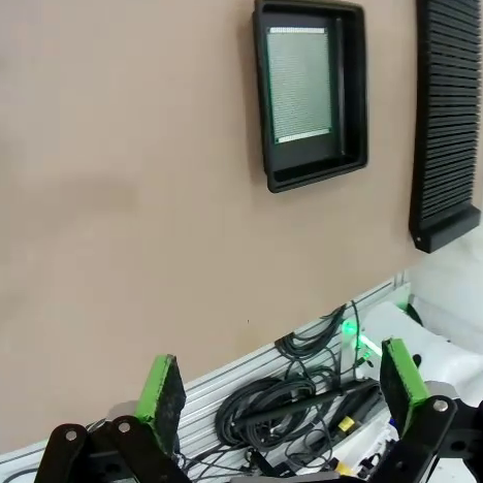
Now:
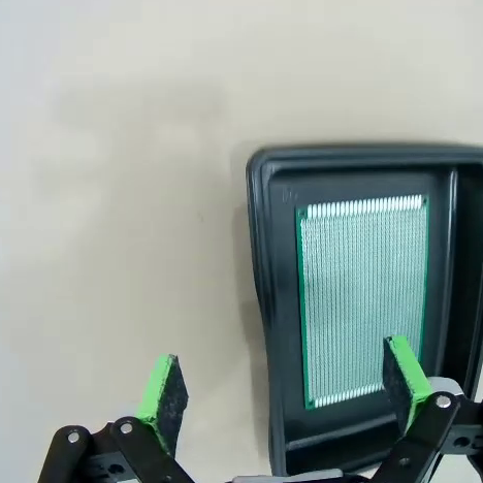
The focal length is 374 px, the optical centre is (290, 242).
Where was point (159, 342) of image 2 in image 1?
[200, 95]
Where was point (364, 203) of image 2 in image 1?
[296, 27]
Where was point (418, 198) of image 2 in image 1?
[322, 28]
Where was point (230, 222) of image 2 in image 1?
[235, 32]
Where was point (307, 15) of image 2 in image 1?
out of view
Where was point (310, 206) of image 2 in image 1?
[271, 27]
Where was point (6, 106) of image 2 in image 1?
out of view
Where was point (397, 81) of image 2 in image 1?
out of view
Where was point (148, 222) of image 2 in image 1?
[197, 30]
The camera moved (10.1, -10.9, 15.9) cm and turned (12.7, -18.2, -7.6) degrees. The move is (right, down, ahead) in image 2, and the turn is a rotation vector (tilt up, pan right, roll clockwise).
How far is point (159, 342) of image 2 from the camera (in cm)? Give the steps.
Match in image 1: (200, 95)
Lens distortion: too large to triangulate
Estimated depth ≈ 17.3 cm
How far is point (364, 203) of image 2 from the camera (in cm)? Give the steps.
Match in image 1: (296, 27)
Lens distortion: too large to triangulate
Estimated depth ≈ 18.8 cm
